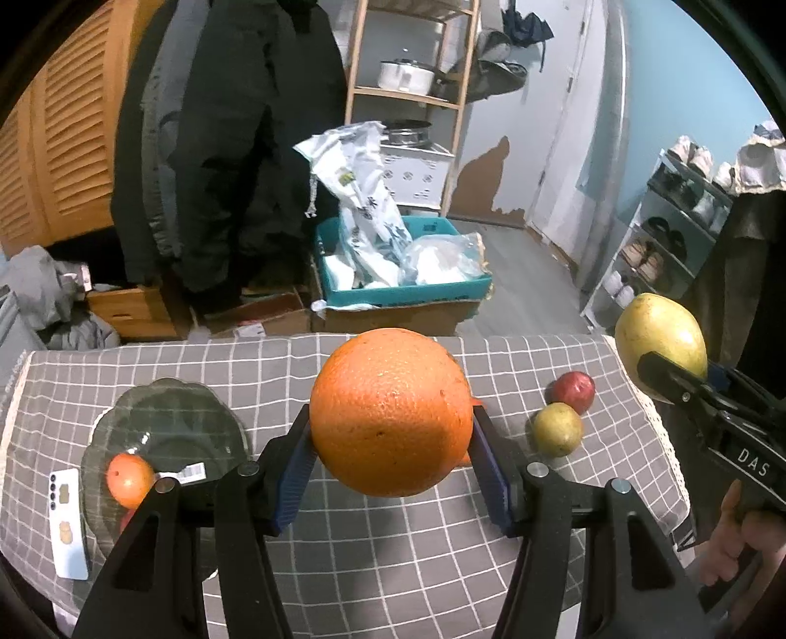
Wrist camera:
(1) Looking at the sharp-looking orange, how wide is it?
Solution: 2.1 inches
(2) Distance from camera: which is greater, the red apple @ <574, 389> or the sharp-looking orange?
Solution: the red apple
